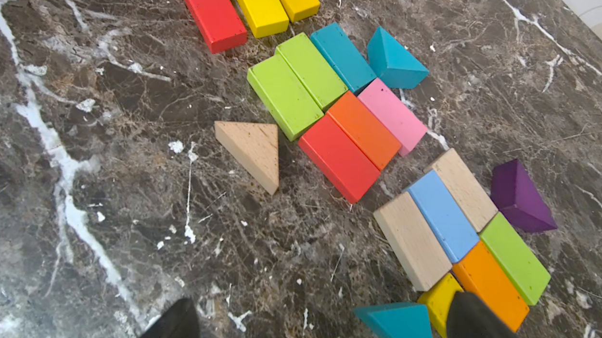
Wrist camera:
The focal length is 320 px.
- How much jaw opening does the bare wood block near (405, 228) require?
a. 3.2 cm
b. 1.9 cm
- a.
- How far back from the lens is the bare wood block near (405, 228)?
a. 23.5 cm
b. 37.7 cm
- a.
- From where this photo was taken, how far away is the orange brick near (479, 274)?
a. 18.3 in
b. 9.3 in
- b.
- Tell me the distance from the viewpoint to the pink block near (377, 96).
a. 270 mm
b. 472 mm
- a.
